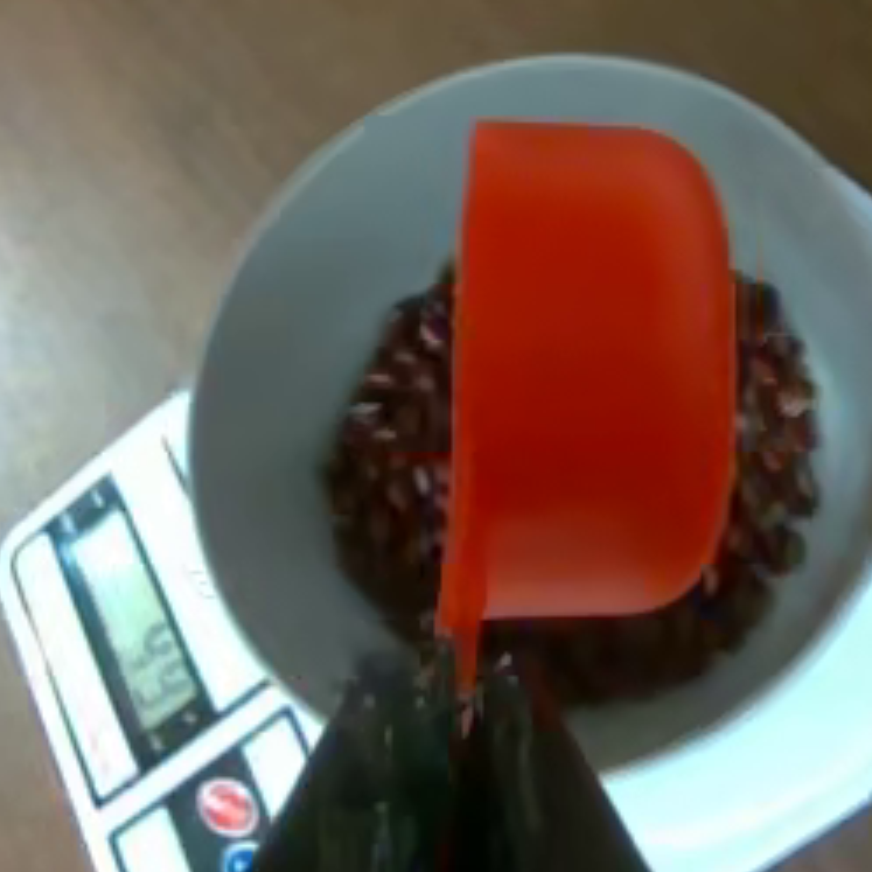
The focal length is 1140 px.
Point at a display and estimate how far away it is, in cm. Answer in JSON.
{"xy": [138, 628], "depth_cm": 26.5}
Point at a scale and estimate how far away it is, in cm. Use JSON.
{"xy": [183, 737], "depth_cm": 25.3}
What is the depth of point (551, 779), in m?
0.07
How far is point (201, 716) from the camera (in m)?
0.25
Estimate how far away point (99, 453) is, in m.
0.31
